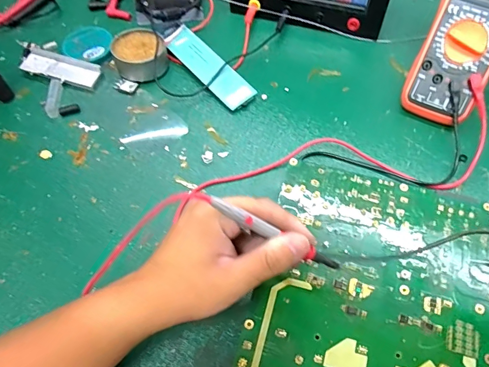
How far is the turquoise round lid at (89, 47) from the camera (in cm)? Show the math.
Edge pixels: (60, 44), (110, 44)
True size ≈ 6.4 cm
Size in the image = 110 − 60 = 50 px
Focal length ≈ 390 px
Depth = focal length × true size ÷ size in the image = 390 × 6.4 ÷ 50 = 49.9 cm
